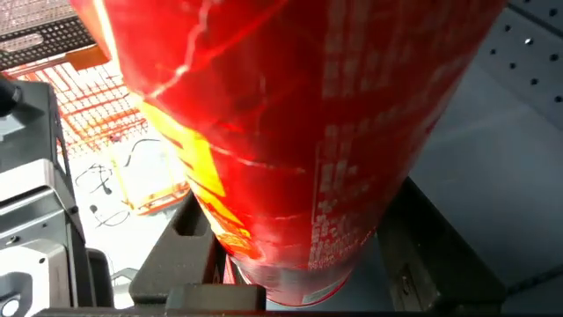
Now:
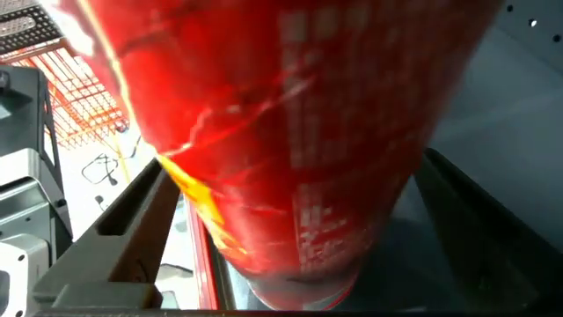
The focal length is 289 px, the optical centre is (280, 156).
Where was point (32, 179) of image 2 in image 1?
[48, 187]
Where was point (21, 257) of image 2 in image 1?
[42, 260]
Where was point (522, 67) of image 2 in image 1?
[488, 87]
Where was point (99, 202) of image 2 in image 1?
[94, 211]
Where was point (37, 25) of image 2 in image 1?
[45, 42]
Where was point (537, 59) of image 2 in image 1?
[499, 81]
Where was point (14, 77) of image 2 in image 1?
[26, 92]
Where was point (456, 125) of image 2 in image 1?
[433, 137]
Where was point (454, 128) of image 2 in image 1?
[432, 139]
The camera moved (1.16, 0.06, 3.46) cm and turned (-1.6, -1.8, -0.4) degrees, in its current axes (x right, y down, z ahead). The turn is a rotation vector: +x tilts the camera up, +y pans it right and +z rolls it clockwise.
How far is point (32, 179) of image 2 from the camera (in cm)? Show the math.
Match in image 1: (48, 187)
Lens distortion: small
With the camera's turn undone = (48, 187) rotated by (1.6, 1.8, 0.4) degrees = (63, 177)
Parallax in x = 63 - 32 = 31 px
Pixels from centre = 63 - 280 = -217 px
Depth = (focal length * move right - pixels from centre * move ahead) / parallax = (289 * 1.16 - (-217) * 3.46) / 31 = (335.24 - (-750.82)) / 31 = 1086.06 / 31 = 35.0 cm
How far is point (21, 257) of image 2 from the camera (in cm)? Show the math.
Match in image 1: (42, 260)
Lens distortion: small
With the camera's turn undone = (42, 260) rotated by (1.6, 1.8, 0.4) degrees = (58, 247)
Parallax in x = 58 - 21 = 37 px
Pixels from centre = 58 - 280 = -222 px
Depth = (focal length * move right - pixels from centre * move ahead) / parallax = (289 * 1.16 - (-222) * 3.46) / 37 = (335.24 - (-768.12)) / 37 = 1103.36 / 37 = 29.8 cm
